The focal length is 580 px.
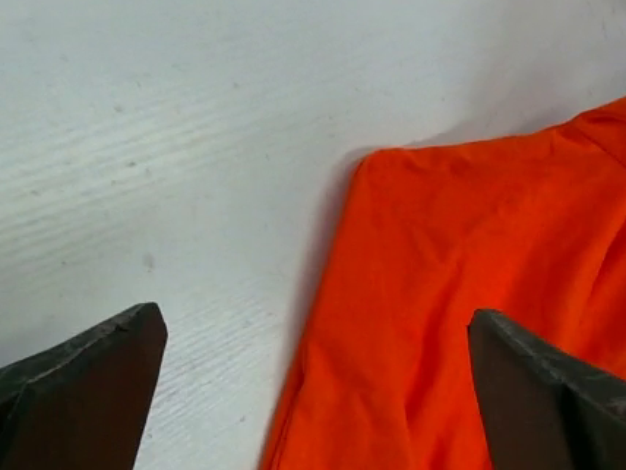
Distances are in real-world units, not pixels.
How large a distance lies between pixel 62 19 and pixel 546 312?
284 mm

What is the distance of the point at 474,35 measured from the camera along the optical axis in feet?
1.224

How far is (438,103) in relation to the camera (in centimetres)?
35.1

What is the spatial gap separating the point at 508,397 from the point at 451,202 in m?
0.212

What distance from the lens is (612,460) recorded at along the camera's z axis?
0.232ft

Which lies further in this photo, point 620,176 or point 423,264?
point 620,176

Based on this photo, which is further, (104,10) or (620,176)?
(620,176)

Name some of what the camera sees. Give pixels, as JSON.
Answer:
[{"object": "orange cloth", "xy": [462, 338]}]

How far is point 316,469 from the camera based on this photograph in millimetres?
268

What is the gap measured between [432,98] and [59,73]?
0.685ft

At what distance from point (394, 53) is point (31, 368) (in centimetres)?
28.0

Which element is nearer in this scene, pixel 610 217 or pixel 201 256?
pixel 201 256

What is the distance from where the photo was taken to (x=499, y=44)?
388mm

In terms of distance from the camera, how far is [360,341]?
28.1 centimetres

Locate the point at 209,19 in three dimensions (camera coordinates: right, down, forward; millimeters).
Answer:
(-47, -99, 269)

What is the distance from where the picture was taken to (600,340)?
33.9cm

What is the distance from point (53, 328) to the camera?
224mm

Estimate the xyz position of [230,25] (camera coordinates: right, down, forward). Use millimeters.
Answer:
(-39, -98, 274)
